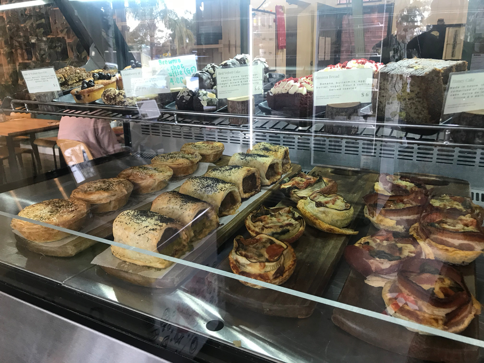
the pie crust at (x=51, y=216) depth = 73 cm
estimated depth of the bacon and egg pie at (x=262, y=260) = 60 cm
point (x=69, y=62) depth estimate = 85 cm
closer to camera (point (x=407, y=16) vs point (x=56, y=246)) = point (x=407, y=16)
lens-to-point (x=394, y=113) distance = 65 cm
